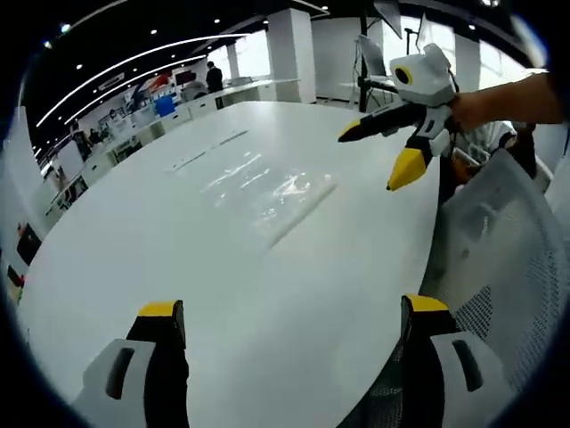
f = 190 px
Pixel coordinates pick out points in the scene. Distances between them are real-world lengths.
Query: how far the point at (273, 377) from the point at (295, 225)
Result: 198 millimetres.
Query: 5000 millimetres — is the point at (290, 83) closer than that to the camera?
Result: Yes.
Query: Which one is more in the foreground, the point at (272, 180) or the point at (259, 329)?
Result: The point at (259, 329).
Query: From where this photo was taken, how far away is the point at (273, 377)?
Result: 130 millimetres.
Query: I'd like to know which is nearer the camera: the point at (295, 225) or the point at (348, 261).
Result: The point at (348, 261).
